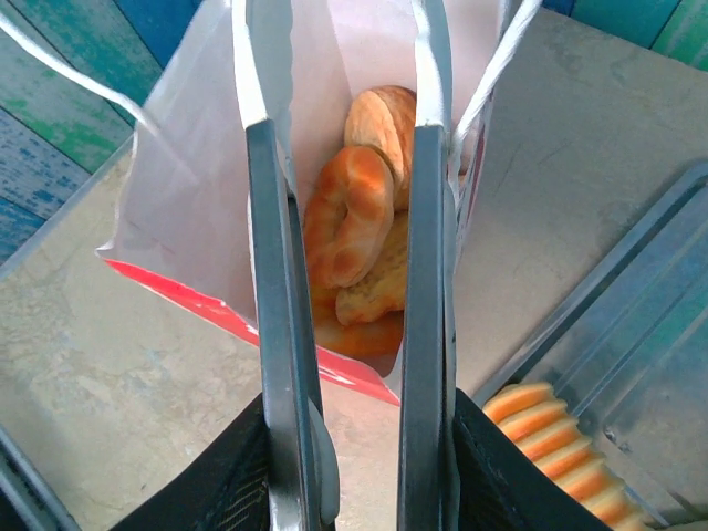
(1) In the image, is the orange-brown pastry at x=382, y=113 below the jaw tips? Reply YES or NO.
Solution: NO
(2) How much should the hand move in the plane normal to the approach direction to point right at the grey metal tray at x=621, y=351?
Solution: right 8.6 inches; down 6.2 inches
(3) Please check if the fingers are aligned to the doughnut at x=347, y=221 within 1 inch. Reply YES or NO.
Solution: NO
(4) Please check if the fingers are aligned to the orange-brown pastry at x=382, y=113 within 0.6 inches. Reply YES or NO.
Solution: NO
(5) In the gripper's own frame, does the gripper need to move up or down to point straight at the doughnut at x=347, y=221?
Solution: down
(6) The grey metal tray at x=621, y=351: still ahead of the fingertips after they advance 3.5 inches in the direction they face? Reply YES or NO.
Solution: YES
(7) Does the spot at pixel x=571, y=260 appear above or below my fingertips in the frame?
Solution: above
